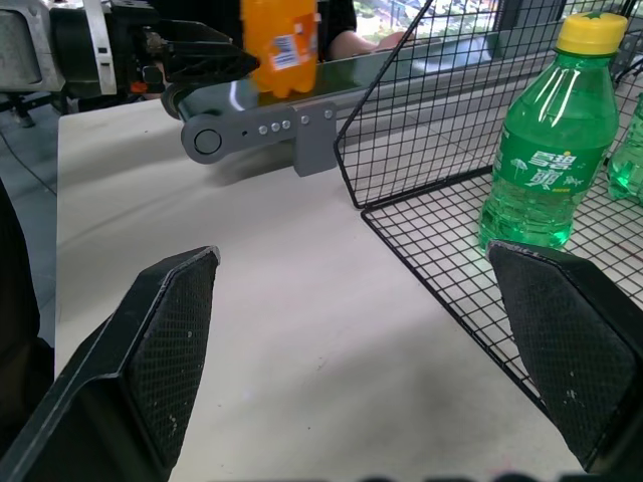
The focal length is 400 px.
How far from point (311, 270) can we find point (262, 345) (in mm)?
70

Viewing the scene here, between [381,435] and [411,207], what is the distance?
202mm

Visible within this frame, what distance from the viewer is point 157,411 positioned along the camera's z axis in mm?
64

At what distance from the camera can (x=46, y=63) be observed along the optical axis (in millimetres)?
253

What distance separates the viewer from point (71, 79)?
10.53 inches

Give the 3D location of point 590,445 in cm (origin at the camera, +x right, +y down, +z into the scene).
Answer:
(4.6, 3.5, 6.6)

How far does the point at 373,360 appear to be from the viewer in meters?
0.231

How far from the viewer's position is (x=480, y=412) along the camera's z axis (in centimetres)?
20.7

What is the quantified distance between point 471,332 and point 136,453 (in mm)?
222

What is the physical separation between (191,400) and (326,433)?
0.459 feet

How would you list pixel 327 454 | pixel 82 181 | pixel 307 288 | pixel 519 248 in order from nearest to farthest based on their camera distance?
pixel 519 248 → pixel 327 454 → pixel 307 288 → pixel 82 181

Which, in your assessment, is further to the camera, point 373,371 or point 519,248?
point 373,371

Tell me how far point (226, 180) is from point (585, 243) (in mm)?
314

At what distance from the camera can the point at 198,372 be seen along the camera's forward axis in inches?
3.33

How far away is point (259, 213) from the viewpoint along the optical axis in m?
0.345

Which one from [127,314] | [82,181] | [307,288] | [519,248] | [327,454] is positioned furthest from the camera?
[82,181]

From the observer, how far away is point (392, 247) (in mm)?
304

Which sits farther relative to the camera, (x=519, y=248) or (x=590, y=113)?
(x=590, y=113)

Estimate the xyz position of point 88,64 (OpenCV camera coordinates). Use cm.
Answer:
(-15.3, -11.8, 26.4)

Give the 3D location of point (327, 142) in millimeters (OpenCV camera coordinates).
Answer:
(10, -91, 370)

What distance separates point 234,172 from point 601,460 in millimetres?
372

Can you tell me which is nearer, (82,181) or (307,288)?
(307,288)

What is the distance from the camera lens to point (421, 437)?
197 mm
